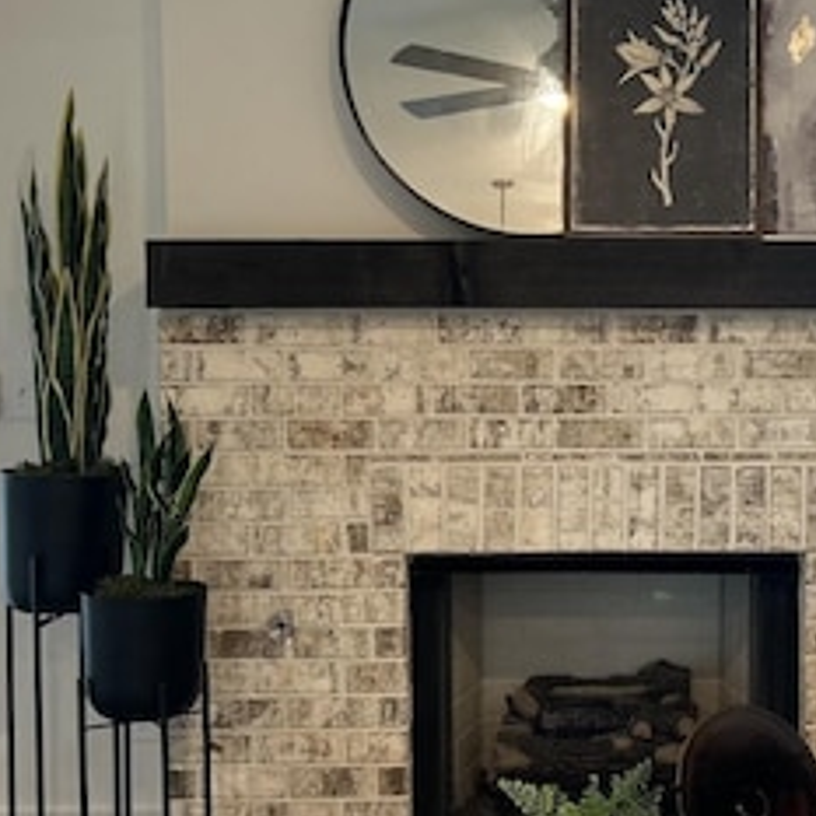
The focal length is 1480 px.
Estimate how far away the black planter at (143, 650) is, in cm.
301.6
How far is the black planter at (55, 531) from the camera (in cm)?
309.2
